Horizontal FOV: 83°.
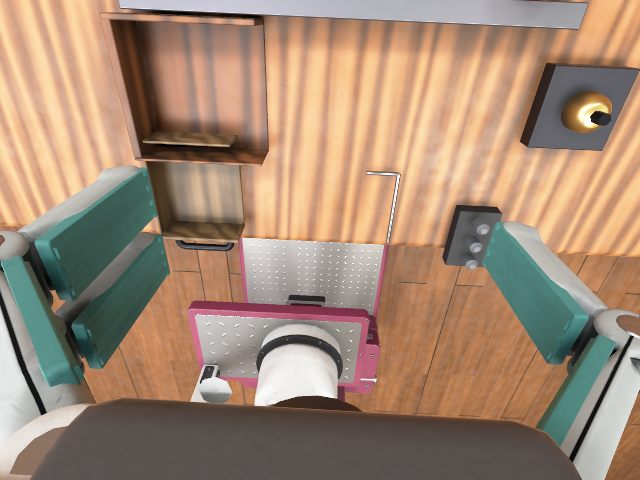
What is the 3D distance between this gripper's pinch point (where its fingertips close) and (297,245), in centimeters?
114.6

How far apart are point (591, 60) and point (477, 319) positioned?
1.474m

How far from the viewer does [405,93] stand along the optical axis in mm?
519

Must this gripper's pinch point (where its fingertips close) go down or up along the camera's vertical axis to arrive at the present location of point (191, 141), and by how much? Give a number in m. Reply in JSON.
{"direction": "up", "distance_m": 0.138}

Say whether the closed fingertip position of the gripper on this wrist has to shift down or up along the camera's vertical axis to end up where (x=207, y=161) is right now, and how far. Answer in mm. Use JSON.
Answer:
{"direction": "up", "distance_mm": 109}

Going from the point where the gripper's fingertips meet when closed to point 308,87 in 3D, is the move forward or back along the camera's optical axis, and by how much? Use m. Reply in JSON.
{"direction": "forward", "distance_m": 0.386}

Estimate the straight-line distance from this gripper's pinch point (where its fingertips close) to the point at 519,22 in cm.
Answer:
44.3

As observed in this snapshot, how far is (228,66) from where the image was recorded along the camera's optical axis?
503mm

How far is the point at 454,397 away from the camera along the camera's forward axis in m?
2.089

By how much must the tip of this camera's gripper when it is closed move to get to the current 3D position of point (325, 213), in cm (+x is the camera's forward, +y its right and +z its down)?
(49.4, 0.8, -4.4)

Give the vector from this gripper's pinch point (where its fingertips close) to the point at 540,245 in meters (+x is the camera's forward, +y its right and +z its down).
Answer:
(-0.019, 0.068, 0.004)

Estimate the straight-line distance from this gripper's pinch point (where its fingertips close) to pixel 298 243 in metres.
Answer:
1.141

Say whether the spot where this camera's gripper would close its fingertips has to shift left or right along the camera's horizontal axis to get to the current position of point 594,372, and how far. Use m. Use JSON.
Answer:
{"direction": "right", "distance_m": 0.054}

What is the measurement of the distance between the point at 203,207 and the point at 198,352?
12.75 inches

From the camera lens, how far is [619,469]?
2.449 meters

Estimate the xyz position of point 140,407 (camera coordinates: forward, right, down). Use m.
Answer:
(0.022, -0.011, 0.010)

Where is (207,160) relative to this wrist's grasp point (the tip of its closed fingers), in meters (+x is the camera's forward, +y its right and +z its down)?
(0.381, -0.162, -0.111)

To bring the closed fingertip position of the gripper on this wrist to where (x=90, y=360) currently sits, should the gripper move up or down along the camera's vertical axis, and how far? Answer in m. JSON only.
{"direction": "down", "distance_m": 0.037}

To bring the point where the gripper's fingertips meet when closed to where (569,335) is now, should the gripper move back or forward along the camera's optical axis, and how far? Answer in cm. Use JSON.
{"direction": "back", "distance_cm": 4.3}

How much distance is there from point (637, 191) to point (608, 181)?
0.183 feet
